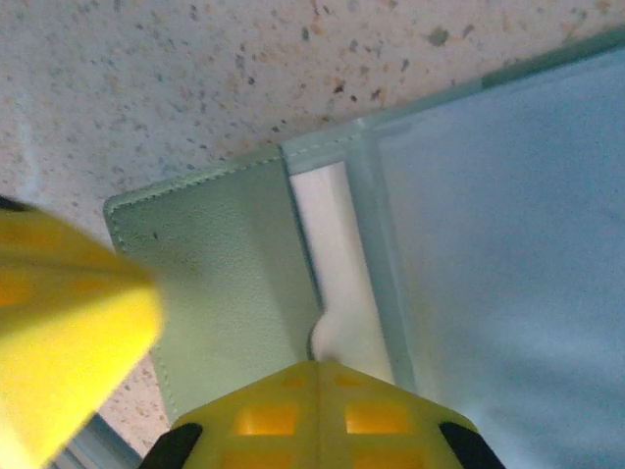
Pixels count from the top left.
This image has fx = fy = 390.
<question>Is the white strip at (337, 259) at less than 0.19 m from the camera?</question>
<answer>Yes.</answer>
<question>Is pixel (296, 41) at less than 0.05 m from the camera?</question>
<answer>No.</answer>
<question>Is pixel (229, 98) at less than 0.07 m from the camera?</question>
<answer>No.</answer>
<question>Is pixel (152, 255) at less than 0.049 m from the camera?</question>
<answer>No.</answer>
<question>Is pixel (170, 220) at less than 0.07 m from the camera?</question>
<answer>No.</answer>
<question>Is pixel (14, 147) at less than 0.32 m from the camera?</question>
<answer>Yes.</answer>
<question>From the camera, how far is pixel (133, 355)?</question>
<answer>0.083 m.</answer>
